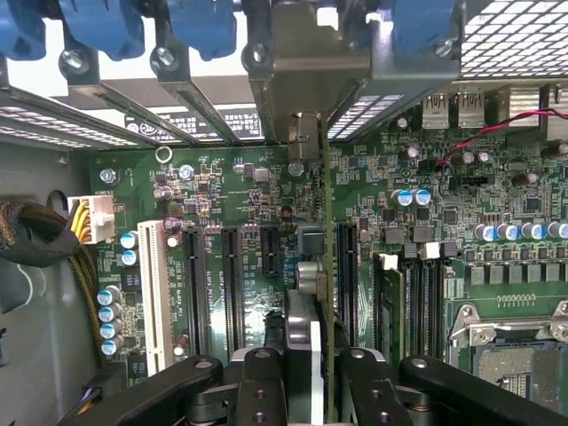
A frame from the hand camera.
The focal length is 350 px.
What's the depth of the surface at (x=526, y=397) in this frame? [centimeters]
Somewhere near 19.6 cm.

Using depth, how far is the surface at (x=291, y=43) from the blue latches at pixel (x=201, y=27)? [centimeters]
2.0 cm or so.

What's the distance from my viewpoint to the blue latches at pixel (x=201, y=27)? [centimeters]
Maybe 6.5 cm.

Tell me if the CPU socket at pixel (x=515, y=354) is beyond 30 cm from the camera.
No.

What distance is the surface at (x=151, y=147) from the camera at? [centimeters]
The camera is 18.3 cm from the surface at (x=151, y=147).

Say the depth of the surface at (x=431, y=247). [centimeters]
Somewhere near 17.2 cm.

